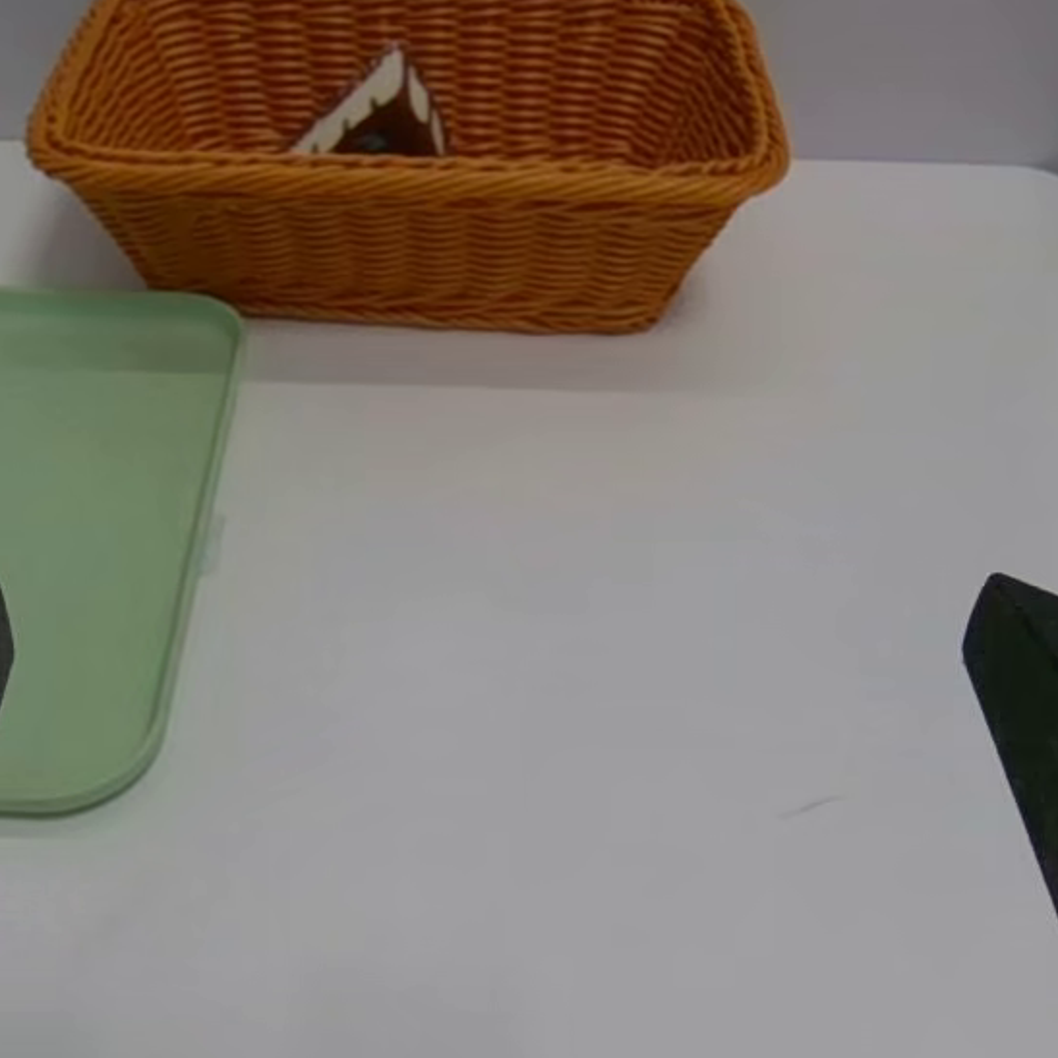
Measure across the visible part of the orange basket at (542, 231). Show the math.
Actual size ≈ 28.6 cm
Opposite edges: (27, 140), (787, 160)
Size in pixels = √((787 − 27)² + (160 − 140)²) = 760 px
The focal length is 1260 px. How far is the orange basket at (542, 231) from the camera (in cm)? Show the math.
Depth = focal length × actual size ÷ size in pixels = 1260 × 28.6 ÷ 760 = 47.4 cm
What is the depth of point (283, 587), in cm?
43.7
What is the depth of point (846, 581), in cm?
43.9
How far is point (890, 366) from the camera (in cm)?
52.4
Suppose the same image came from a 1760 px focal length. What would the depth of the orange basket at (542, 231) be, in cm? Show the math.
Depth = focal length × actual size ÷ size in pixels = 1760 × 28.6 ÷ 760 = 66.2 cm
